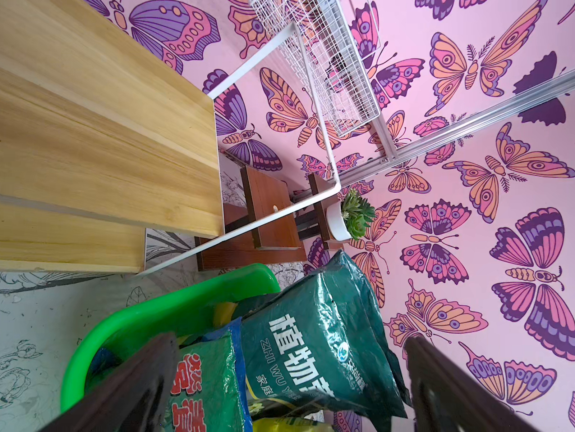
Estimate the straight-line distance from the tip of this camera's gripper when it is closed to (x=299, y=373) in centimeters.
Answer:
19.7

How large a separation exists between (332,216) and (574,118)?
675mm

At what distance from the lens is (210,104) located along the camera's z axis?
0.339m

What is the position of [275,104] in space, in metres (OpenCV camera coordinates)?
(-0.029, -0.256, 0.589)

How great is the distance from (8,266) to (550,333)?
93.8cm

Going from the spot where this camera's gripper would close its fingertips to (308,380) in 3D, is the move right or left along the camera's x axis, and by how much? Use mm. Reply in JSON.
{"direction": "right", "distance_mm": 20}

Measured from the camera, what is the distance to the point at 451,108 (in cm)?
68.2

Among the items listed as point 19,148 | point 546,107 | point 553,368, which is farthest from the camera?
point 546,107

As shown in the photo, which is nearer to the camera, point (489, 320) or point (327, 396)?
point (327, 396)

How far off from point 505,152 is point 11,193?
3.096 feet

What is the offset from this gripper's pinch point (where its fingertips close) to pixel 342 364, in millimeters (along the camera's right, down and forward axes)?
(56, 96, 158)

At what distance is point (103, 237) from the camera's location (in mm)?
336

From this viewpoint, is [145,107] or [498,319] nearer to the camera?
[145,107]

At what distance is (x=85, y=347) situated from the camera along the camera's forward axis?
0.243 metres

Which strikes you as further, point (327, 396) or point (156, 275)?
point (156, 275)

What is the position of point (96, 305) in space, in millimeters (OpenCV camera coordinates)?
(-262, 115, 337)

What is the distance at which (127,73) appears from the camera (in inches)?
9.55

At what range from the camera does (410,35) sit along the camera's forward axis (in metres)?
0.505

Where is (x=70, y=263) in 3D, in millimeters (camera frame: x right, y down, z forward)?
(-263, 54, 299)

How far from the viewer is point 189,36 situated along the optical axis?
1.440 feet

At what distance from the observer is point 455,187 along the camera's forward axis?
0.711 metres

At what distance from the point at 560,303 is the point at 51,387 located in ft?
2.999

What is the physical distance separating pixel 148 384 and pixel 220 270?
0.478 meters

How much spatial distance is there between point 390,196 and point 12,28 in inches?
33.35

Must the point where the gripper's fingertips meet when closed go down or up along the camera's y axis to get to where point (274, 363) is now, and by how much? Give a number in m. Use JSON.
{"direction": "down", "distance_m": 0.101}

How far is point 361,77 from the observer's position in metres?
0.524

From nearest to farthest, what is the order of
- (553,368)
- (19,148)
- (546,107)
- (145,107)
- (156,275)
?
(19,148) < (145,107) < (156,275) < (553,368) < (546,107)
